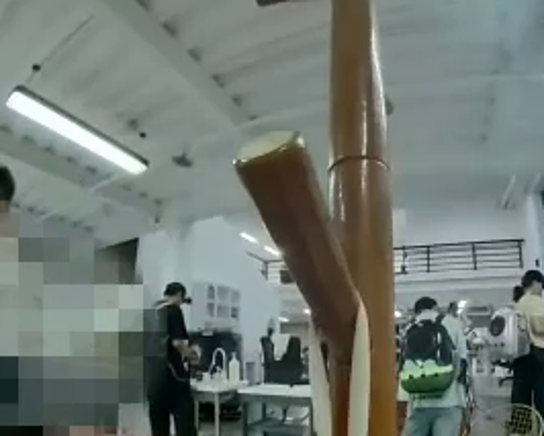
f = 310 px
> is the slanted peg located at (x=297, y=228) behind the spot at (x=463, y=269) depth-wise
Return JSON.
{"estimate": false}
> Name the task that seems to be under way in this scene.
Possibly approaching a wooden stand or rack
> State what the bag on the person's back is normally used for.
It is used for carrying belongings on the back.
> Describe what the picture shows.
A glossy brown wooden pole with a slanted peg stands close to the camera in a bright, white-ceilinged room where several people are standing near tables.
